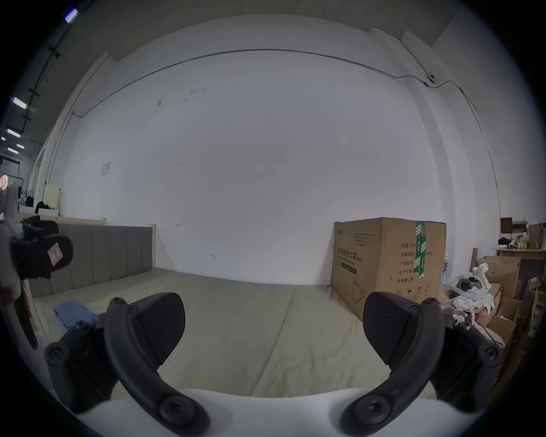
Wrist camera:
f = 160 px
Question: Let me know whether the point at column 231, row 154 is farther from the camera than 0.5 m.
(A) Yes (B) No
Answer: A

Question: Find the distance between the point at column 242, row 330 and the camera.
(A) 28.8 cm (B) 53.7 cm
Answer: B

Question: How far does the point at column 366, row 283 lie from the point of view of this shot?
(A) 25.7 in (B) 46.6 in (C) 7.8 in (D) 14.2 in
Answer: A

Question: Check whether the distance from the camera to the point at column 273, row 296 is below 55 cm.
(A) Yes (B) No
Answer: B

